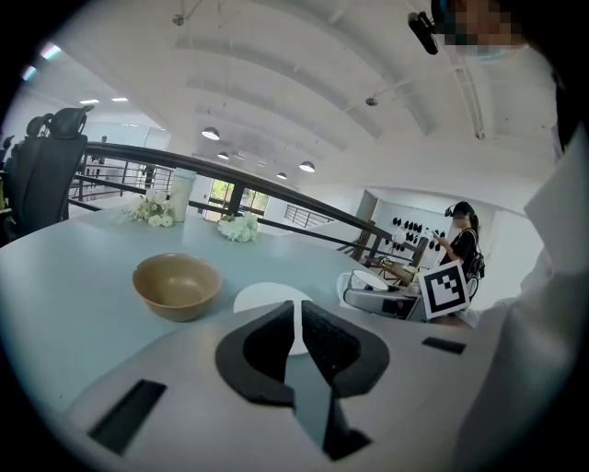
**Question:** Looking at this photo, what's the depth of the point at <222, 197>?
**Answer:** Around 6.01 m

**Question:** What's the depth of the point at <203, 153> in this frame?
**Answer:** Around 5.13 m

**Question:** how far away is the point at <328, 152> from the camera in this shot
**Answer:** Around 4.55 m

